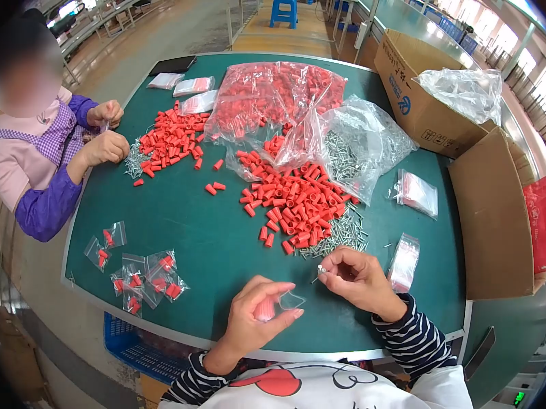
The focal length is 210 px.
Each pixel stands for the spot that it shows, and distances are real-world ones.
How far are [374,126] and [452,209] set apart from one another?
0.947ft

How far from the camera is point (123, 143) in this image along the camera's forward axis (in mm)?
370

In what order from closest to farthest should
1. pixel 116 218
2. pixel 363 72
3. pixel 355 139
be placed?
pixel 116 218
pixel 355 139
pixel 363 72

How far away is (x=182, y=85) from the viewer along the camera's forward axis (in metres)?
0.473

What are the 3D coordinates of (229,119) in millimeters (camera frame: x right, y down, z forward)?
(-92, -180, 413)

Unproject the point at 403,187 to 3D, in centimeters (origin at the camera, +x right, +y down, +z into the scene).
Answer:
(26.4, -3.6, 36.5)

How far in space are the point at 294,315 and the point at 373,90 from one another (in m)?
0.605

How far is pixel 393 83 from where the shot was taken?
0.425 meters

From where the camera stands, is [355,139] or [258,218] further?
[355,139]

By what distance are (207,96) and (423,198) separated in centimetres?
54.1

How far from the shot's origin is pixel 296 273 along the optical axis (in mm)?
329

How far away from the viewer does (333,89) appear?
0.411m

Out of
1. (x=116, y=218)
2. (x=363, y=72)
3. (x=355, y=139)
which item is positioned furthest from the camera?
(x=363, y=72)

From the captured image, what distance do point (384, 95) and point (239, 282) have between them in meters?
0.615

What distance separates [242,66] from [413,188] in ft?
1.601

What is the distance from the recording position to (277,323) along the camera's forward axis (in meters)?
0.237

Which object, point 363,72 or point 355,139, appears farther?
point 363,72

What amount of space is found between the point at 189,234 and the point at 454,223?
58.0cm

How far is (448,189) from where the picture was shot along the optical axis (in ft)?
1.280

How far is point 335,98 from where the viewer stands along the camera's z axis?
407mm

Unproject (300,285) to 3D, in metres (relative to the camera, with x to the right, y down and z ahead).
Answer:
(0.044, 0.132, 0.323)

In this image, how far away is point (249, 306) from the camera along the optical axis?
240mm
